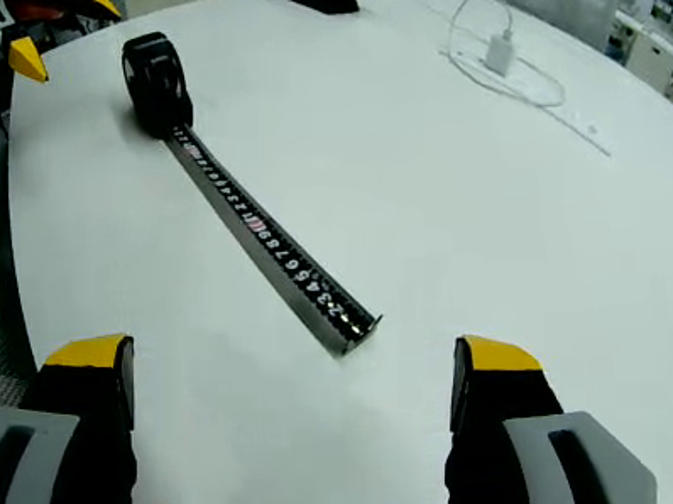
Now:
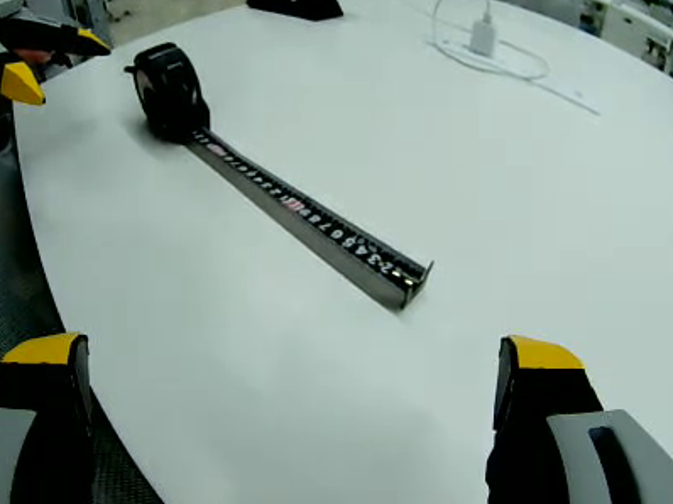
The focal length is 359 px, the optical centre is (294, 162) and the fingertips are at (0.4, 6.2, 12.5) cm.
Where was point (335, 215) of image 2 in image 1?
[295, 243]
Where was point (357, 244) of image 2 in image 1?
[310, 279]
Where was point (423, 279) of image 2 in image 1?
[371, 329]
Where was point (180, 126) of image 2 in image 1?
[161, 120]
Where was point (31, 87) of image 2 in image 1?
[32, 63]
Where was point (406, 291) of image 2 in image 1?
[349, 340]
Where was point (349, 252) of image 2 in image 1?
[299, 288]
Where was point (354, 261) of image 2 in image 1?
[303, 297]
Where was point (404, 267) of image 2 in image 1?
[353, 312]
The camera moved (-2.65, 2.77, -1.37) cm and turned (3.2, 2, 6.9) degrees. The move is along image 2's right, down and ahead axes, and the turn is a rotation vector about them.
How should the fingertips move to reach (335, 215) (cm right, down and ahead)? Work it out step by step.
Same point in image 1: (295, 243)
Lens distortion: small
With the camera's turn undone = (295, 243) rotated by (-3.2, -2, -6.9) degrees = (294, 264)
Shift in y = 264 - 215 = 49 px
Pixels from centre = 264 - 162 = 102 px
Depth = (focal length * move down - pixels from centre * move ahead) / shift = (359 * 2.77 - 102 * (-1.37)) / 49 = (994.43 - (-139.74)) / 49 = 1134.17 / 49 = 23.1 cm
Right of the camera = (x - centre x) * depth / focal length = (335 - 294) * 23.1 / 359 = 2.6 cm
Down from the camera = (y - centre y) * depth / focal length = (215 - 162) * 23.1 / 359 = 3.4 cm
From the fingertips = (right, down, depth) - fingertips = (2.6, 3.4, 23.1) - (0.4, 6.2, 12.5) = (2.2, -2.8, 10.6) cm
Between the fingers? no
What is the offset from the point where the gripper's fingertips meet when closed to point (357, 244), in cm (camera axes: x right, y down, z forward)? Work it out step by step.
Same point in image 1: (310, 279)
Lens distortion: small
With the camera's turn undone = (310, 279) rotated by (-3.2, -2, -6.9) degrees = (313, 299)
Shift in y = 299 - 244 = 55 px
Pixels from centre = 299 - 162 = 137 px
Depth = (focal length * move down - pixels from centre * move ahead) / shift = (359 * 2.77 - 137 * (-1.37)) / 55 = (994.43 - (-187.69)) / 55 = 1182.12 / 55 = 21.5 cm
Right of the camera ~ 3.9 cm
Down from the camera ~ 5.1 cm
From the fingertips = (right, down, depth) - fingertips = (3.9, 5.1, 21.5) - (0.4, 6.2, 12.5) = (3.5, -1.1, 9.0) cm
Between the fingers? no
